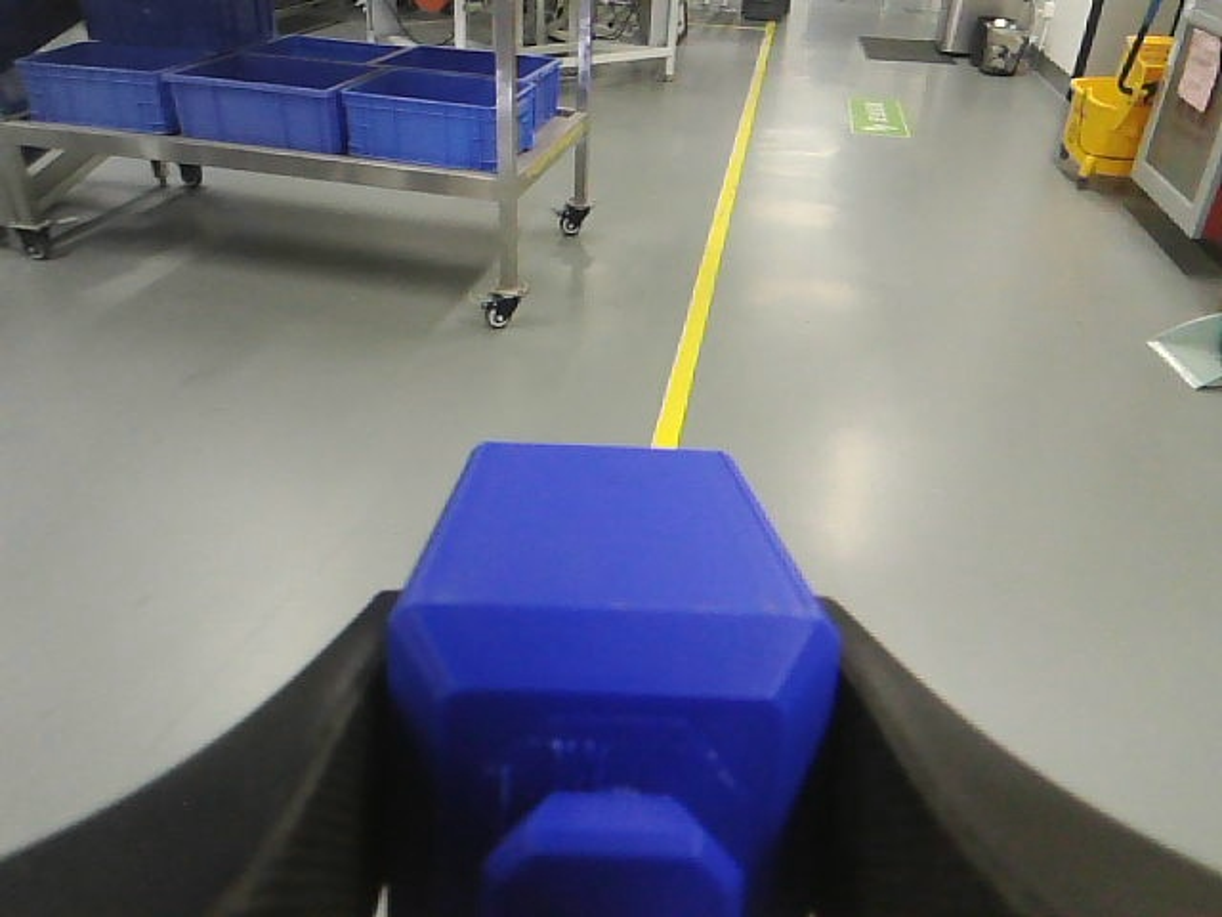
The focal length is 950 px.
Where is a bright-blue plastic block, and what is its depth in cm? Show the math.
Position in the image: (592, 854)
Opposite edges: (493, 853), (724, 853)
Apparent span = 724 - 493 = 231 px
Actual span ≈ 2.0 cm
Distance from the camera = focal length * actual span / apparent span = 950 * 2.0 / 231 = 8.2 cm
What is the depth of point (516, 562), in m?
0.107
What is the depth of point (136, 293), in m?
2.552
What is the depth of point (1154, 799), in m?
1.301
